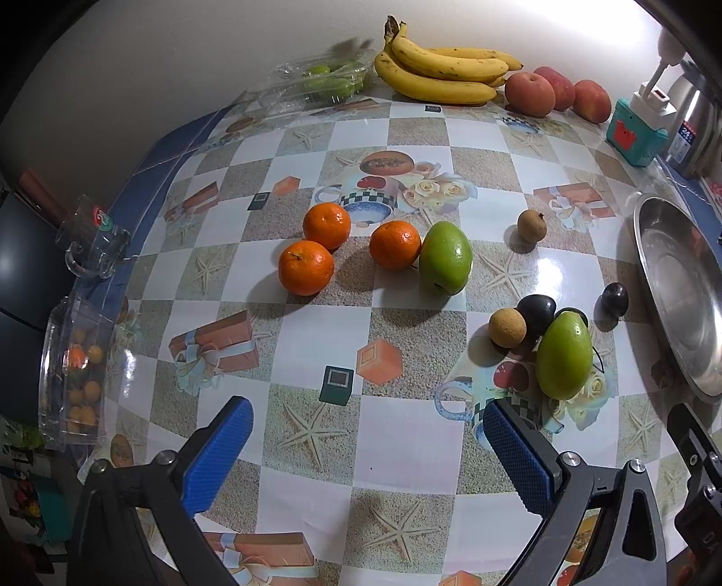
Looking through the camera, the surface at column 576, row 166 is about 21.2 centimetres away.
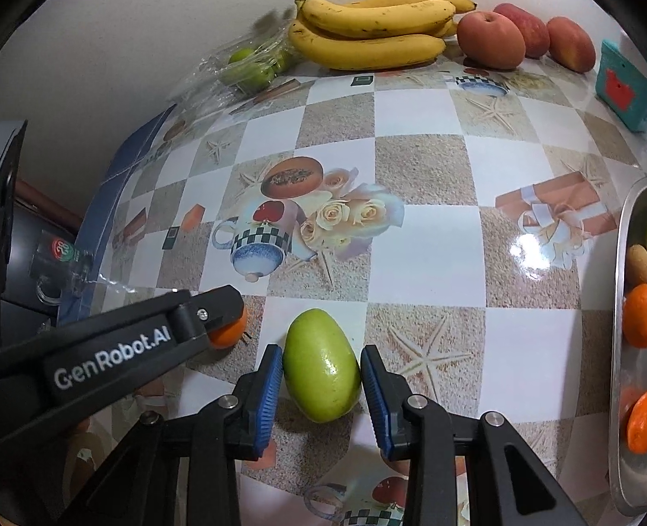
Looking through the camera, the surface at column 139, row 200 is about 28.4 centimetres away.
